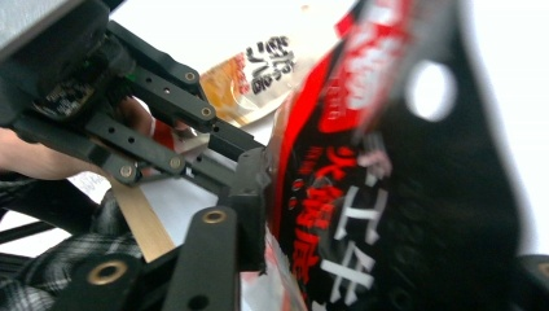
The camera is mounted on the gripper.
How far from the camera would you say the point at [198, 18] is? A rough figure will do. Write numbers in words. thirty-two centimetres
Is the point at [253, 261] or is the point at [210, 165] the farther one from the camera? the point at [210, 165]
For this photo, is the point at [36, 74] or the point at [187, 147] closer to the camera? the point at [36, 74]
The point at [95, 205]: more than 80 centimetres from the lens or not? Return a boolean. false
